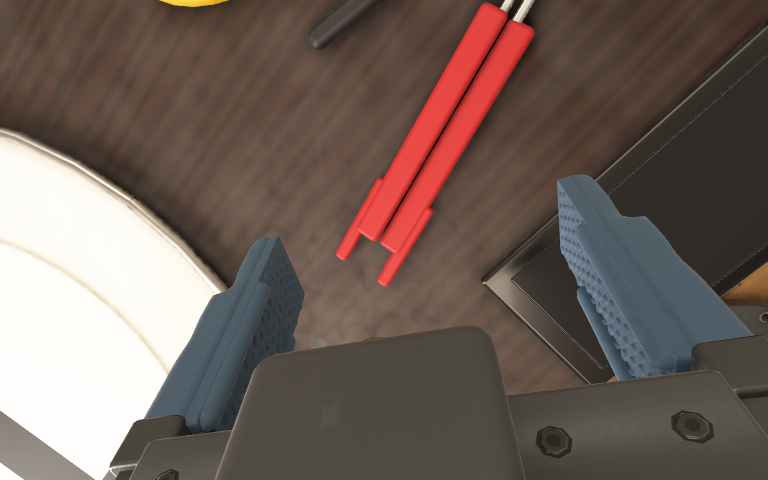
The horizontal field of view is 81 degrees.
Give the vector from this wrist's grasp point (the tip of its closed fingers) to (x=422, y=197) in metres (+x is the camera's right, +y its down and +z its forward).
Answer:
(0.019, -0.035, 0.203)

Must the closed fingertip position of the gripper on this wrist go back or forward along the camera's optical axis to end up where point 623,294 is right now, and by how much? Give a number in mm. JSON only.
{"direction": "back", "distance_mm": 62}

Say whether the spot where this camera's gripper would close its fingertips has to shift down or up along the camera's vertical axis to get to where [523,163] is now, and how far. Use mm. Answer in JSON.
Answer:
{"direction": "up", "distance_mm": 61}

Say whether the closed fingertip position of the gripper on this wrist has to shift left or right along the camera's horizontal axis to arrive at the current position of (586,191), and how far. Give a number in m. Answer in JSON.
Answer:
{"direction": "right", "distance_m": 0.047}

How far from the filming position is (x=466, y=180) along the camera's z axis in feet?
1.198

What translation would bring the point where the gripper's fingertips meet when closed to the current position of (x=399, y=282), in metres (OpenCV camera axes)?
(0.001, 0.037, 0.236)

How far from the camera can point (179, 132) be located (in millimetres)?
388

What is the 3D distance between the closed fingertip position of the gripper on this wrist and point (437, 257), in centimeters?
22.9

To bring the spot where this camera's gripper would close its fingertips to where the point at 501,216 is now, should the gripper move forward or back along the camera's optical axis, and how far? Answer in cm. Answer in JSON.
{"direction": "forward", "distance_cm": 21.0}

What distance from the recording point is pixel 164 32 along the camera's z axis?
1.213 feet

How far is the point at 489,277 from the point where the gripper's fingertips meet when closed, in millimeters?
229

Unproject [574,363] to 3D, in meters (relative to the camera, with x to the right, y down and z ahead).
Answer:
(0.161, 0.104, 0.379)

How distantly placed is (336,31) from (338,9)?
0.015 m

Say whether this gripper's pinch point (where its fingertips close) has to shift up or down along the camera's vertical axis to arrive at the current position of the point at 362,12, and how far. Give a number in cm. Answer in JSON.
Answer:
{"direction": "up", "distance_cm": 17.0}

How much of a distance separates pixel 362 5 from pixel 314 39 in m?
0.044

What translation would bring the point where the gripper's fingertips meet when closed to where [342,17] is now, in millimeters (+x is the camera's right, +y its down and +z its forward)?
(-43, -167, 177)

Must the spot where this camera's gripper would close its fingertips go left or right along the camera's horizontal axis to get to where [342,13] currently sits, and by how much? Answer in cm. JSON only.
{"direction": "left", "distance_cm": 4.3}

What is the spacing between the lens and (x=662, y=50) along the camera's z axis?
325mm

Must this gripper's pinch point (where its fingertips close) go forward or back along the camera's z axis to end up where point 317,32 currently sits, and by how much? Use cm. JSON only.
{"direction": "forward", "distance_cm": 18.2}
